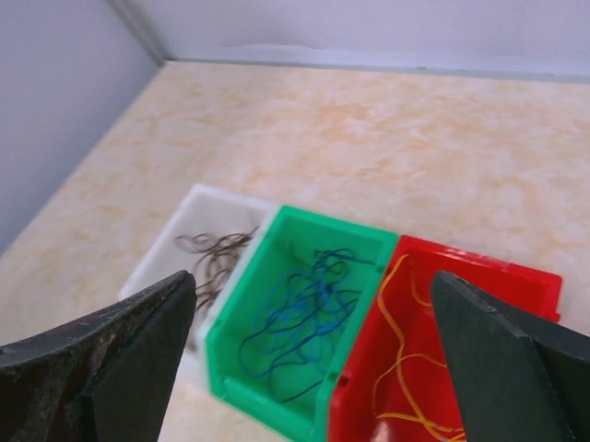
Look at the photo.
Input: Check whether the spot at pixel (184, 147) lies at a greater depth than the spot at pixel (444, 281). (Y/N)
Output: Y
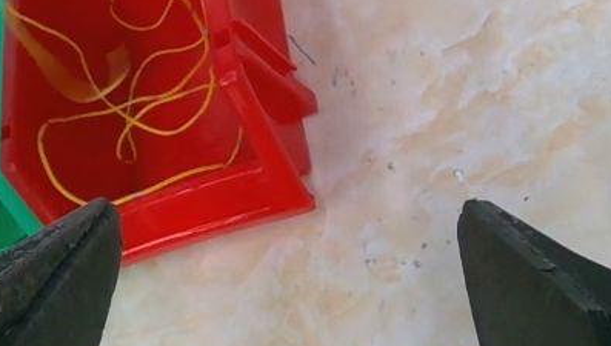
Input: Check whether the spot at pixel (410, 325) lies at a greater depth than the spot at pixel (77, 222). (Y/N)
Output: Y
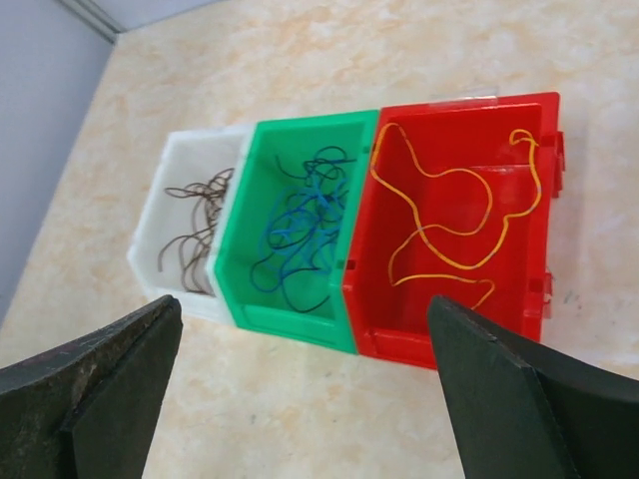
Input: Check whether the spot at pixel (10, 306) lies at a greater depth than the spot at pixel (586, 110). (Y/N)
Output: Y
